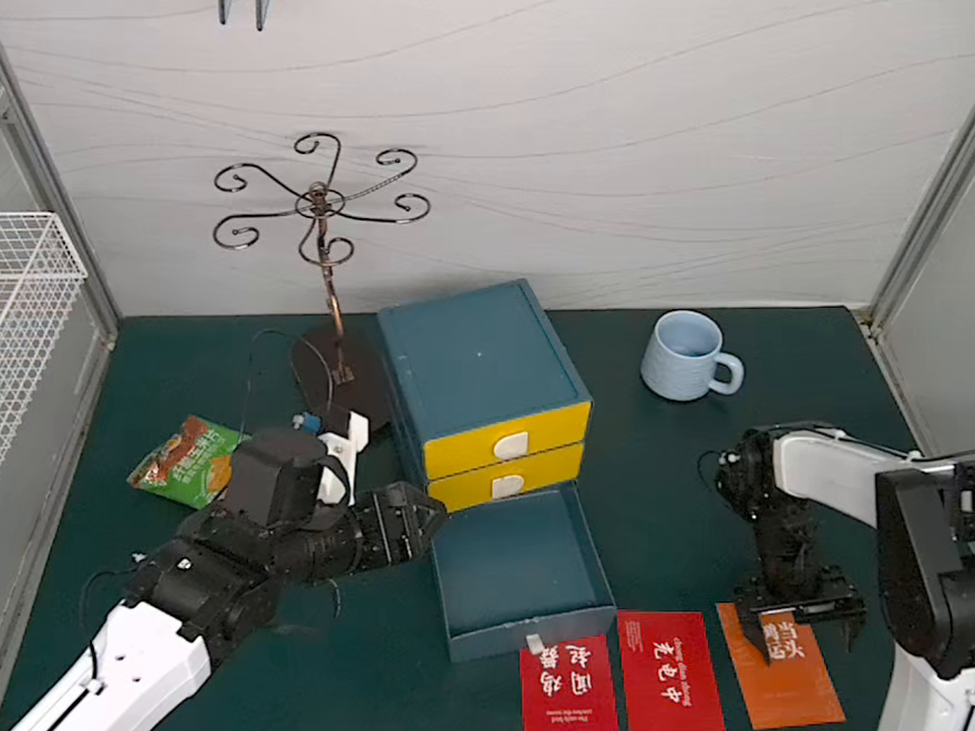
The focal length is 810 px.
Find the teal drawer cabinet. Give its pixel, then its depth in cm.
(491, 402), 85.1 cm
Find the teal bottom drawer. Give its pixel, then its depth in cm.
(510, 574), 95.8 cm
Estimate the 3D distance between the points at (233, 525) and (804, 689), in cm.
65.5
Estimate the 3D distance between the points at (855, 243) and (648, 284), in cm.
29.7
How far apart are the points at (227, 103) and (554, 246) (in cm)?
48.8
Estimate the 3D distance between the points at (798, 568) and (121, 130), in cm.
93.4
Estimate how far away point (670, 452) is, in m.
0.936
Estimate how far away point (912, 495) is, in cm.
55.6
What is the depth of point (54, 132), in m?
1.015
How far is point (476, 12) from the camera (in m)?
0.913
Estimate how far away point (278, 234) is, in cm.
85.7
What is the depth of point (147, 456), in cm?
103.8
